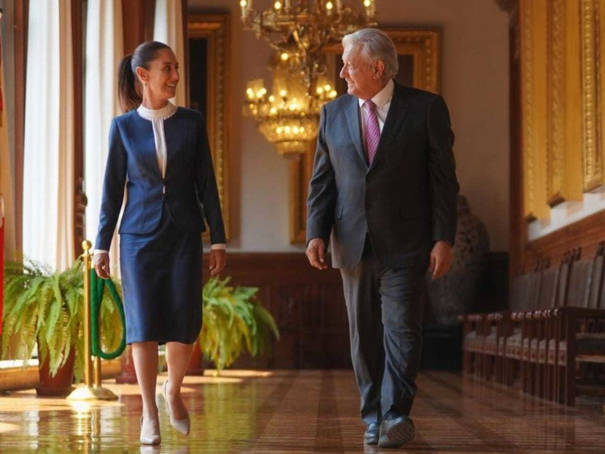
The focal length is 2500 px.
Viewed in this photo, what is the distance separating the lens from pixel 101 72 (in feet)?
72.3

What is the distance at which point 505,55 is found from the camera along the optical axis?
3141 centimetres

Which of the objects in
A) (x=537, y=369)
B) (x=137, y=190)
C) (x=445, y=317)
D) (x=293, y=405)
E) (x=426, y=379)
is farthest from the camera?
(x=445, y=317)

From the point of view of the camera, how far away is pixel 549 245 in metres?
26.1

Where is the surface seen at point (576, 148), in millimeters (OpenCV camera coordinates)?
(2494, -715, 22785)

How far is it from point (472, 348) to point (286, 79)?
12.0ft

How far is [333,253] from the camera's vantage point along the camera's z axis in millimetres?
9245

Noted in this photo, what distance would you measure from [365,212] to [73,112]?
11.1 m

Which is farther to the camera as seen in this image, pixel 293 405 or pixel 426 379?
pixel 426 379

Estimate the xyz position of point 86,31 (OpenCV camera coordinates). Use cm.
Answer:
(-193, -175, 2235)

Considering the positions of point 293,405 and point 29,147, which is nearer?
point 293,405

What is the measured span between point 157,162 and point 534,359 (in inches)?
339

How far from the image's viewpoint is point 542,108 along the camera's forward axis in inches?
1039

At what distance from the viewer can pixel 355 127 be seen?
907 centimetres

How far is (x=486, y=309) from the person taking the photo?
102 feet

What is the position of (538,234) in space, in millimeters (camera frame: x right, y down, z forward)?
(2621, 87, 27772)

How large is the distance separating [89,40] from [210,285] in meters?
3.57

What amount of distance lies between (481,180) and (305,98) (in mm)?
8085

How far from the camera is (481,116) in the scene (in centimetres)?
3144

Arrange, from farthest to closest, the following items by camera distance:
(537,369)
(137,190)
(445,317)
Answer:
(445,317)
(537,369)
(137,190)

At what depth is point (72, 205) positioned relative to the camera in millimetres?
19571

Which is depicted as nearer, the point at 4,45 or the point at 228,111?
the point at 4,45

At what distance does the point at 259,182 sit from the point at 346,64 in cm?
2220
